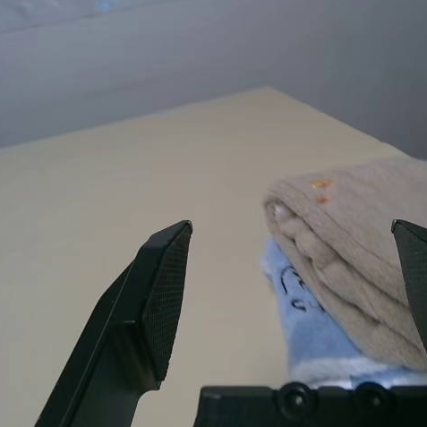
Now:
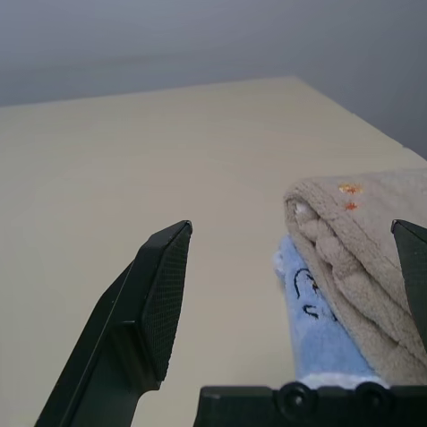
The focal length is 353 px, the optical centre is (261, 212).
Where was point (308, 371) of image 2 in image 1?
[300, 360]
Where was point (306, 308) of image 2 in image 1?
[294, 303]
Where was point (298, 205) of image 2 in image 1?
[276, 207]
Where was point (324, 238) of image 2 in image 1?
[302, 234]
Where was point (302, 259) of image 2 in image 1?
[286, 258]
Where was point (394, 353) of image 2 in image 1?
[376, 331]
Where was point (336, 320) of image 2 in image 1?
[323, 311]
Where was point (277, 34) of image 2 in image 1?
[248, 49]
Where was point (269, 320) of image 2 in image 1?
[264, 321]
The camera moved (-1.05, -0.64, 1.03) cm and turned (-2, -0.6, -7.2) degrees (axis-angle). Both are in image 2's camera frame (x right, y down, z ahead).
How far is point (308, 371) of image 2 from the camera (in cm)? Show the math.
Same point in image 1: (300, 360)
Lens distortion: small
Without the rotation = (300, 360) rotated by (2, 0.6, 7.2) degrees = (285, 350)
Parallax in x = 285 − 308 = -23 px
Pixels from centre = 285 − 261 = 24 px
Depth = (focal length × move right − pixels from centre × move ahead) / parallax = (353 × (-1.05) − 24 × 1.03) / (-23) = (-370.65 − 24.72) / (-23) = -395.37 / (-23) = 17.2 cm
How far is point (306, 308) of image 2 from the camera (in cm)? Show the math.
Same point in image 1: (294, 303)
Lens distortion: small
Without the rotation = (294, 303) rotated by (2, 0.6, 7.2) degrees = (287, 294)
Parallax in x = 287 − 306 = -19 px
Pixels from centre = 287 − 261 = 26 px
Depth = (focal length × move right − pixels from centre × move ahead) / parallax = (353 × (-1.05) − 26 × 1.03) / (-19) = (-370.65 − 26.78) / (-19) = -397.43 / (-19) = 20.9 cm
